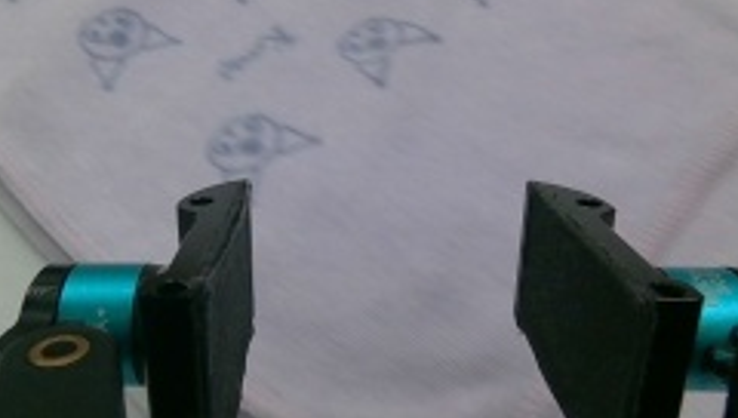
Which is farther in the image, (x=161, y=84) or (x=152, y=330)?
(x=161, y=84)

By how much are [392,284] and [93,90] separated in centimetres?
11.0

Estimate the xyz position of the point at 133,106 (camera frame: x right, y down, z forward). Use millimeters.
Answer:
(-71, -31, 195)

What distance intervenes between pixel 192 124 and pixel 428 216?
7.4cm

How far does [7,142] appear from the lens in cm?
18.4

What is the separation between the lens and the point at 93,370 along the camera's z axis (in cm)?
6.4

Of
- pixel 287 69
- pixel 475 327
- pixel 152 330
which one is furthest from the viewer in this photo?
pixel 287 69

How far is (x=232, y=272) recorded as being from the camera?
8.5cm

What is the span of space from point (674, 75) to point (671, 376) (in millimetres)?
162

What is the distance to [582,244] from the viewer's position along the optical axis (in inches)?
3.40

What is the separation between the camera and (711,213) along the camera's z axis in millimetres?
185

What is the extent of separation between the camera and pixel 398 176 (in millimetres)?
185

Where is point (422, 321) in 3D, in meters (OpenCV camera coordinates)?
(0.012, 0.027, 0.161)

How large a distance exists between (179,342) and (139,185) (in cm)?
11.7

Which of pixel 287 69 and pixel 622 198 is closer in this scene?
pixel 622 198

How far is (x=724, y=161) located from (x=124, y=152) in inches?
6.68

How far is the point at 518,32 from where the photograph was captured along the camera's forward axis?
221 mm

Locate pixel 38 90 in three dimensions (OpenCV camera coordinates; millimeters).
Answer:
(-102, -36, 197)

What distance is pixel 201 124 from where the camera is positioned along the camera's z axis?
192mm

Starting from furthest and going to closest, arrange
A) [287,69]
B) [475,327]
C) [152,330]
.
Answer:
1. [287,69]
2. [475,327]
3. [152,330]

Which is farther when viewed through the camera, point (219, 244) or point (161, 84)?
point (161, 84)

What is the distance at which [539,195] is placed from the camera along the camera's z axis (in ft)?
0.329

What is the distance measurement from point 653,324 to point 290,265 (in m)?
0.108
